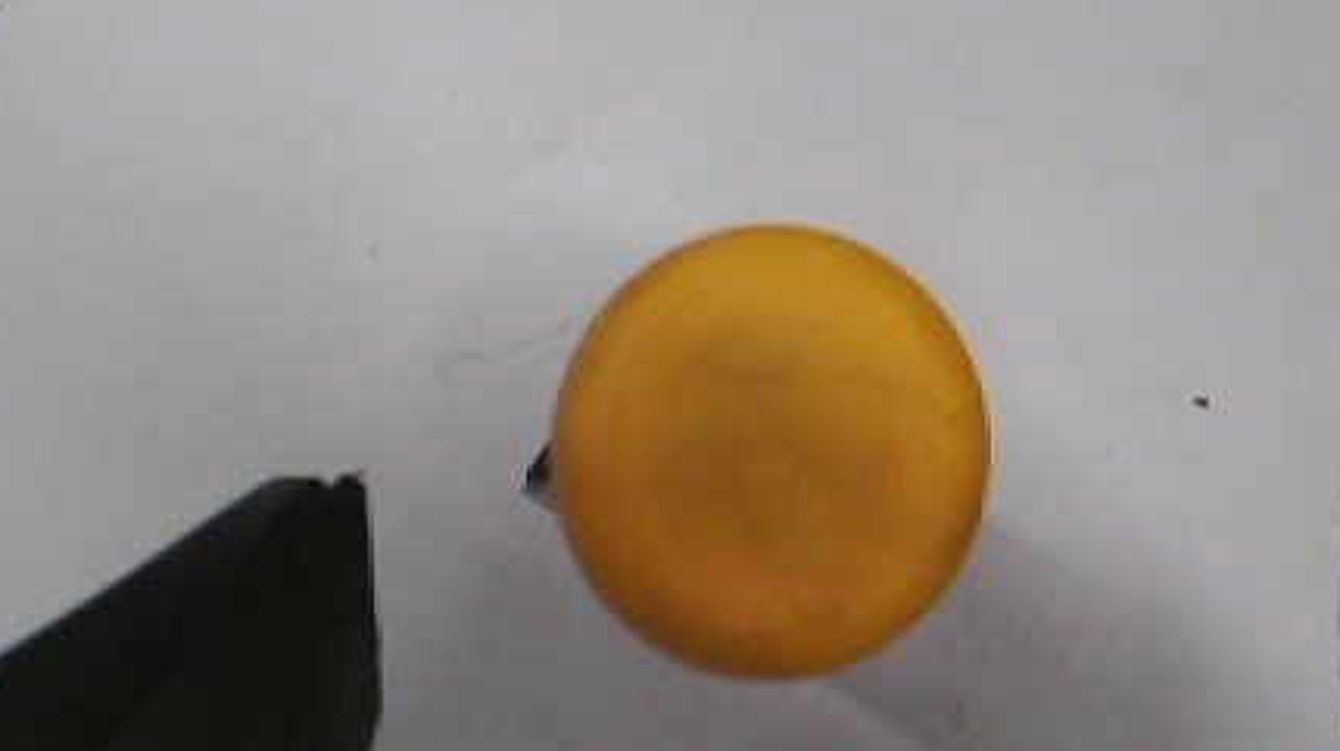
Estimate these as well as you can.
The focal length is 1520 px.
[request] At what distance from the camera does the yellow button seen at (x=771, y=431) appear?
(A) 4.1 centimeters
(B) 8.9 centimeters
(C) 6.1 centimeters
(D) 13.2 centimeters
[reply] D
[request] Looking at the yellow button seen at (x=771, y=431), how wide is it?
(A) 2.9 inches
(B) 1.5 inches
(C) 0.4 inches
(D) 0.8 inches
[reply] B
